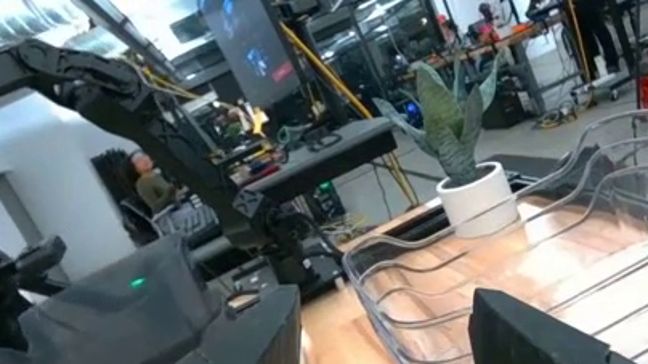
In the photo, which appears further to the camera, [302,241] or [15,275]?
[302,241]

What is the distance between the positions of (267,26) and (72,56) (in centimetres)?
60.2

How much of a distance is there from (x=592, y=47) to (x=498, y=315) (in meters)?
4.335

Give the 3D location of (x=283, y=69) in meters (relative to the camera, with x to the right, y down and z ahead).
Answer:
(-0.086, -0.240, 1.142)

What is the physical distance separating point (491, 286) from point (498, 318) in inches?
19.61

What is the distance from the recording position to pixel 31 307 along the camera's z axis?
54.7cm

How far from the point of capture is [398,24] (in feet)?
15.768

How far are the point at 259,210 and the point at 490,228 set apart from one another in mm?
315

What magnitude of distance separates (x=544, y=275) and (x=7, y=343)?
547 millimetres

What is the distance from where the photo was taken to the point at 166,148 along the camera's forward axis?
0.655 metres

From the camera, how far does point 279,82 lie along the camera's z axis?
1.183m

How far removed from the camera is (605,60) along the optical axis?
3.792 m

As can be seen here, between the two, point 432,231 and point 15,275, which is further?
point 432,231

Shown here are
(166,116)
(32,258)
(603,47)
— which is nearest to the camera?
(32,258)

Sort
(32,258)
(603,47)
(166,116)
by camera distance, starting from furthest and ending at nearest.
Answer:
1. (603,47)
2. (166,116)
3. (32,258)

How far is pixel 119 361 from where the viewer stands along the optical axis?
58.9 centimetres

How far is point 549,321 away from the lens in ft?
0.274

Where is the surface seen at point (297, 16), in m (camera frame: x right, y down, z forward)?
(-0.072, -0.462, 1.494)

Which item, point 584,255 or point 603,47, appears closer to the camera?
point 584,255

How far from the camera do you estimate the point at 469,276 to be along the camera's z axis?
1.974 ft

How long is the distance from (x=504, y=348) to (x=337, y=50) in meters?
4.920

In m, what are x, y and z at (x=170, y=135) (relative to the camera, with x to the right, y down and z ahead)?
(-0.191, -0.057, 0.662)

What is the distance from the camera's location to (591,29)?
12.441ft
